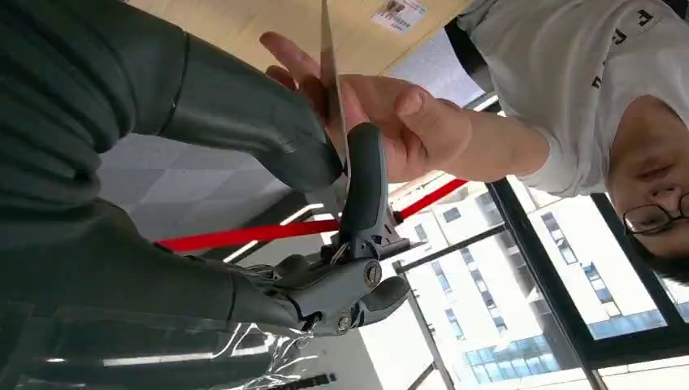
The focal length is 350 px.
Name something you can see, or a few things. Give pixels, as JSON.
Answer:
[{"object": "thin card", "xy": [328, 57]}]

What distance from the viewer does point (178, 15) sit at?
0.369 m

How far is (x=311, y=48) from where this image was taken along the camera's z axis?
19.66 inches
